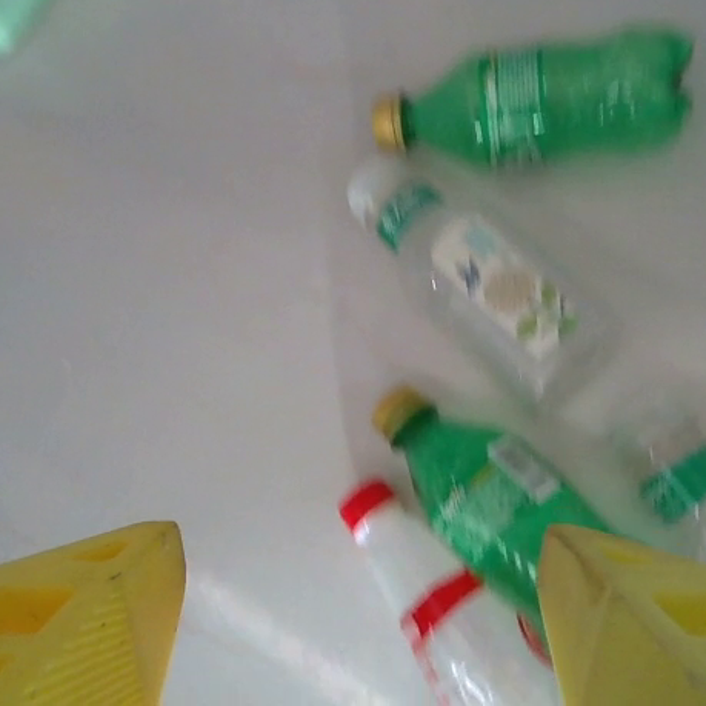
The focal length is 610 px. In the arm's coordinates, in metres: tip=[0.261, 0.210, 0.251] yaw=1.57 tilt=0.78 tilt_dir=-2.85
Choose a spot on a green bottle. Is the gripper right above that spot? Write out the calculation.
Green bottle: at (496, 499)
Where the gripper would land: (472, 523)
Offset right in the picture: about 0.011 m
Offset up in the picture: about 0.010 m
Picture right, in the arm's axes = (cos(yaw), sin(yaw)) = (cos(1.57), sin(1.57)) = (0.001, 1.000)
Picture up, in the arm's axes = (-sin(yaw), cos(yaw)) = (-1.000, 0.001)
Move = offset right * picture right + offset up * picture up = 0.011 * (0.001, 1.000) + 0.010 * (-1.000, 0.001) = (-0.010, 0.011) m
Target = tip + move = (0.261, 0.210) + (-0.010, 0.011) = (0.251, 0.221) m
Distance to move = sqrt((-0.010)^2 + 0.011^2) = 0.015 m
Lined up (within 0.02 m)? 0.015 < 0.02, so yes
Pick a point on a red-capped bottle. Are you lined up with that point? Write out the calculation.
Red-capped bottle: at (426, 606)
Where the gripper would land: (472, 523)
Offset right in the picture: about -0.023 m
Offset up in the picture: about -0.036 m
Picture right, in the arm's axes = (cos(yaw), sin(yaw)) = (cos(1.57), sin(1.57)) = (0.001, 1.000)
Picture up, in the arm's axes = (-sin(yaw), cos(yaw)) = (-1.000, 0.001)
Move = offset right * picture right + offset up * picture up = -0.023 * (0.001, 1.000) + (-0.036) * (-1.000, 0.001) = (0.036, -0.023) m
Target = tip + move = (0.261, 0.210) + (0.036, -0.023) = (0.297, 0.187) m
Distance to move = sqrt(0.036^2 + (-0.023)^2) = 0.043 m
Lined up (within 0.02 m)? 0.043 >= 0.02, so no
